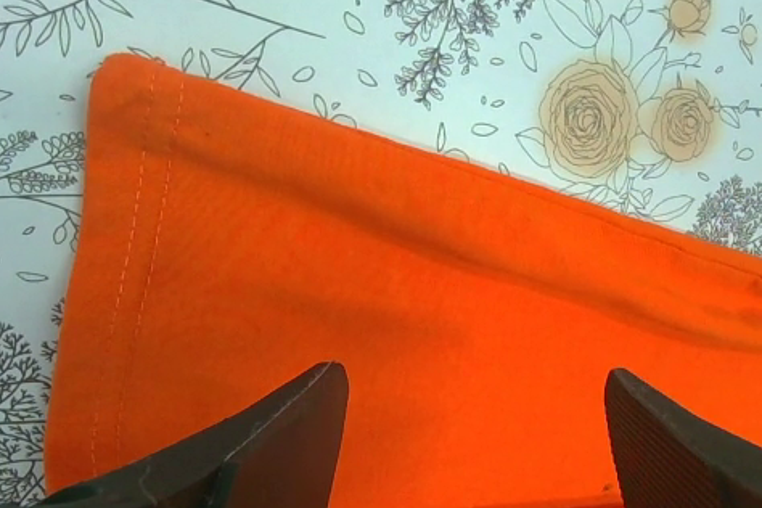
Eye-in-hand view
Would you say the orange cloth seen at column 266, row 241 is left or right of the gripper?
left
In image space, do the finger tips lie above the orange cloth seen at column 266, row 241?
no
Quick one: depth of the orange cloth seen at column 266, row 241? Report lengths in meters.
0.18 meters
